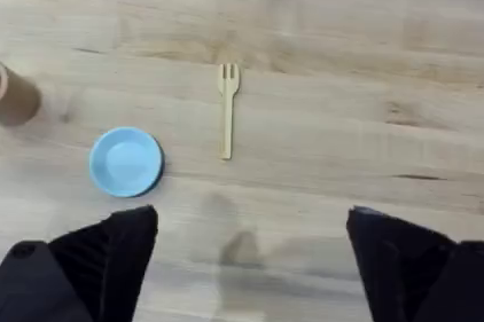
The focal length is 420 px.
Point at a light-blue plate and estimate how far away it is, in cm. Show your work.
Location: (126, 154)
Edges: (90, 162), (163, 162)
Span in the image = 163 - 90 = 73 px
Actual span ≈ 8.0 cm
Distance from the camera = focal length × actual span / span in the image = 420 × 8.0 / 73 = 46.0 cm
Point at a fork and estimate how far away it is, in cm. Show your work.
Location: (228, 77)
Edges: (228, 63), (228, 159)
Span in the image = 159 - 63 = 96 px
Actual span ≈ 11.3 cm
Distance from the camera = focal length × actual span / span in the image = 420 × 11.3 / 96 = 49.4 cm
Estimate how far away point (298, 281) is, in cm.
44.9
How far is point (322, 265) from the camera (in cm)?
45.1
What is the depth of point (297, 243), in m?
0.454
